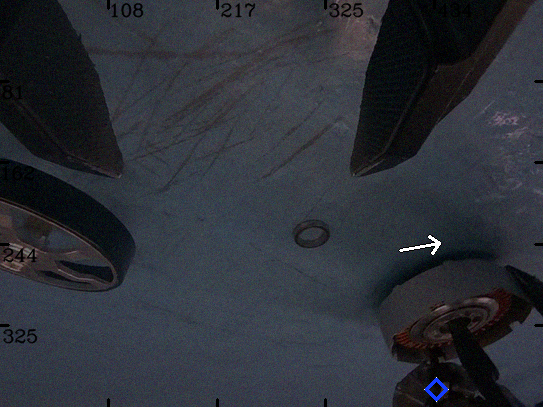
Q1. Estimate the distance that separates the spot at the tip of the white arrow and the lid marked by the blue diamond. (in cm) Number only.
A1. 9.2

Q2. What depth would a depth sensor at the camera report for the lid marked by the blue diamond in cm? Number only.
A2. 21.0

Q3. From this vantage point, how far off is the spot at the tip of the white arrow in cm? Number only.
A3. 21.4

